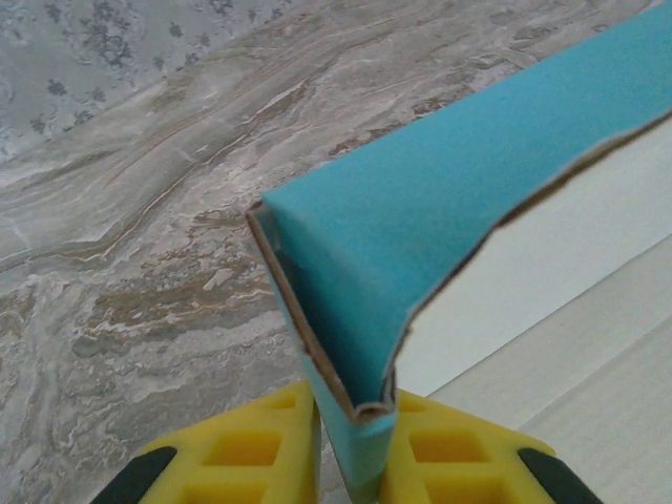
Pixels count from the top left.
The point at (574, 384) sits 157 millimeters from the camera.
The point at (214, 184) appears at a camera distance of 254 millimeters.
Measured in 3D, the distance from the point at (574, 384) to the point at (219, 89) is 311 millimeters.
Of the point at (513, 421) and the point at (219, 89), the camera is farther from the point at (219, 89).
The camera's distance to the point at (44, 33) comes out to 304 millimeters.
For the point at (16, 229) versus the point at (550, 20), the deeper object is the point at (550, 20).
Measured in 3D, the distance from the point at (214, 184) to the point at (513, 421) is 204 millimeters.
